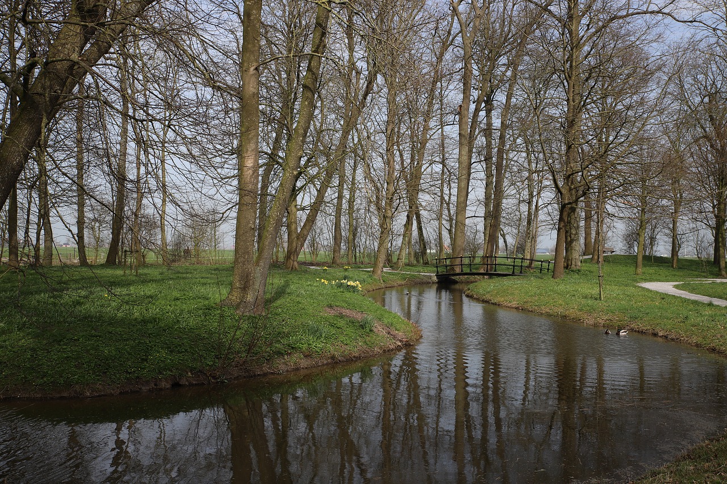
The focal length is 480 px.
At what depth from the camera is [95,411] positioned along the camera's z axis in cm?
604

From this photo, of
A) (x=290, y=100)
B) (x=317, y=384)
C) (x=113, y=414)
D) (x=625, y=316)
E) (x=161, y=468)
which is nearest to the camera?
(x=161, y=468)

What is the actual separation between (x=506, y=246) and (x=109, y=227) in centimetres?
3946

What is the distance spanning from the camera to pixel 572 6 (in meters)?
18.5

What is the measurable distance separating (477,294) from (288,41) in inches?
478

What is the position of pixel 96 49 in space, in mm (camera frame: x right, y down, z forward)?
(-3010, -2180, 5426)

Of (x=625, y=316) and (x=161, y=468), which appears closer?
(x=161, y=468)

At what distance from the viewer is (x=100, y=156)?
552 cm

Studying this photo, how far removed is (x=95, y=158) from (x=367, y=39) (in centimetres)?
469

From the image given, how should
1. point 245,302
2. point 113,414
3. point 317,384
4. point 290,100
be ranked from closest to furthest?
1. point 113,414
2. point 317,384
3. point 245,302
4. point 290,100

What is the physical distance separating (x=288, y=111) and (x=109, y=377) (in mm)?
11158

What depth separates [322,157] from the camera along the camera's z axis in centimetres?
1769

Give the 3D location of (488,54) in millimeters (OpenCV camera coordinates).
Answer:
(6654, -10034, 25656)

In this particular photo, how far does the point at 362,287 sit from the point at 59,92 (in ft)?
49.5

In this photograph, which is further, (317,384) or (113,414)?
(317,384)

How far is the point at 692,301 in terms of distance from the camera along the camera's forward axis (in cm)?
1395

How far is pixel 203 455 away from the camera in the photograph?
16.3 feet

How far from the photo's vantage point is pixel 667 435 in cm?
565

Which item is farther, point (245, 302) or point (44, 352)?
point (245, 302)

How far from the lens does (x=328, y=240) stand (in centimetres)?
3953

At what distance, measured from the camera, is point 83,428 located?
18.0ft

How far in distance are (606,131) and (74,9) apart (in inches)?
716

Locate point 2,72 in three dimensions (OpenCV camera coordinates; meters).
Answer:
(-3.45, -1.62, 4.59)
